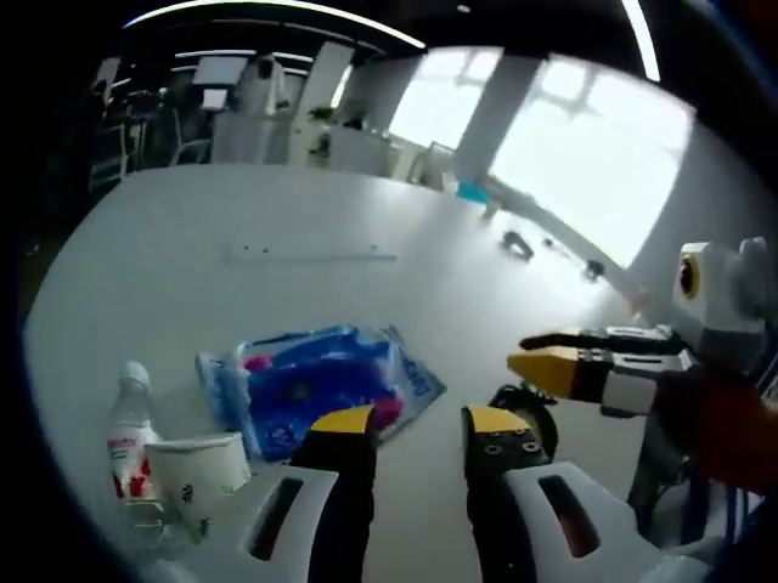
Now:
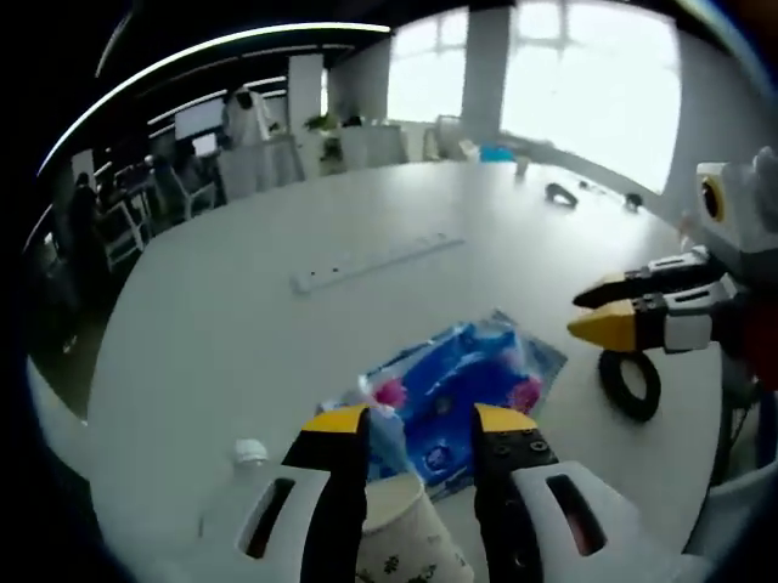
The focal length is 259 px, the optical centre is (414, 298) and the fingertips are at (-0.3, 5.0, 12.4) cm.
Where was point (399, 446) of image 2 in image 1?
[242, 408]
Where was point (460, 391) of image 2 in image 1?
[317, 383]
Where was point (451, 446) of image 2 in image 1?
[295, 430]
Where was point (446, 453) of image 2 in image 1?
[290, 436]
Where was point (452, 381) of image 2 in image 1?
[310, 370]
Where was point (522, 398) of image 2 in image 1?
[383, 411]
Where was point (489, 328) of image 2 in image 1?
[370, 336]
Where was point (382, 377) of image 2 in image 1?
[258, 349]
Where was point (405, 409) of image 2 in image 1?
[260, 381]
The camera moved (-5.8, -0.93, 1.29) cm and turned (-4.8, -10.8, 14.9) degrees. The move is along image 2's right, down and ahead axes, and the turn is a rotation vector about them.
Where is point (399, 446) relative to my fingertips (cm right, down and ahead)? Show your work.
Match in image 1: (242, 408)
Lens distortion: too large to triangulate
Estimated depth ≈ 14.8 cm
Right of the camera ≈ -1.0 cm
Down from the camera ≈ 9.6 cm
From the fingertips = (right, down, depth) - fingertips = (-1.0, 9.6, 14.8) - (-0.3, 5.0, 12.4) = (-0.7, 4.6, 2.4) cm
Between the fingers? no
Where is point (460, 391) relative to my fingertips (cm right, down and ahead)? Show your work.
Match in image 1: (317, 383)
Lens distortion: too large to triangulate
Estimated depth ≈ 19.3 cm
Right of the camera ≈ 3.6 cm
Down from the camera ≈ 7.4 cm
From the fingertips = (right, down, depth) - fingertips = (3.6, 7.4, 19.3) - (-0.3, 5.0, 12.4) = (3.9, 2.4, 6.9) cm
Between the fingers? no
